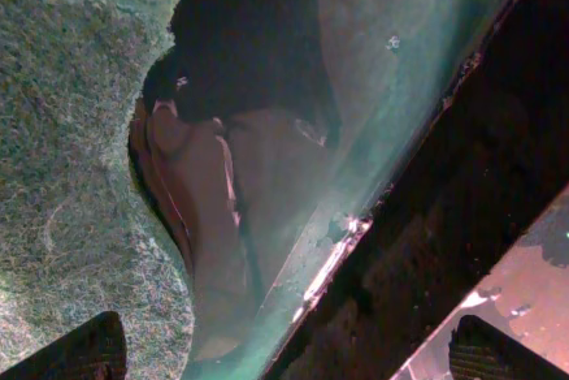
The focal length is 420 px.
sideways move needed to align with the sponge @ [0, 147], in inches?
2.5 in left or so.
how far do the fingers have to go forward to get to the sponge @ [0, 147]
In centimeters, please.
The sponge @ [0, 147] is 1.9 cm ahead.
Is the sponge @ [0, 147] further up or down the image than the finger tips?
The sponge @ [0, 147] is further up in the image.
